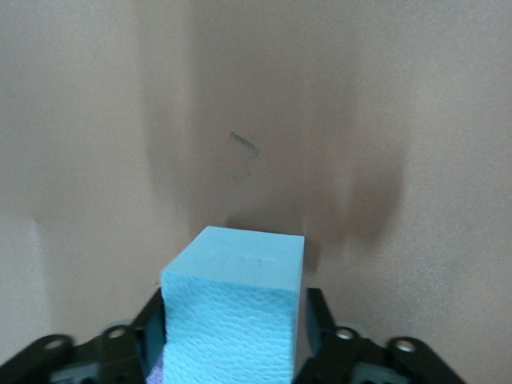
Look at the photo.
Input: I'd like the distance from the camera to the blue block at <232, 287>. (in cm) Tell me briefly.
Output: Roughly 12.6 centimeters.
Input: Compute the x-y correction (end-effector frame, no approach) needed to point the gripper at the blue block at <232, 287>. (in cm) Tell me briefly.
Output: The offset is 0.0 centimeters left and 2.8 centimeters up.
